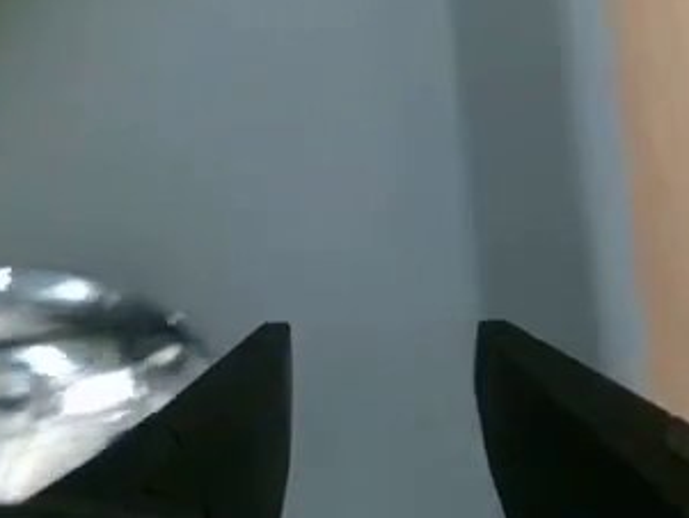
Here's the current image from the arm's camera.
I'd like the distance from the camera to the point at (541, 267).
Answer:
15.6 cm
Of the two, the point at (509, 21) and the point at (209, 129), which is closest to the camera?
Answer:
the point at (209, 129)
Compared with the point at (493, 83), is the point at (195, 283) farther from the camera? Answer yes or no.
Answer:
no
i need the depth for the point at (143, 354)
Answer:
12.3 cm
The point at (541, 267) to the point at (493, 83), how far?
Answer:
3.9 cm
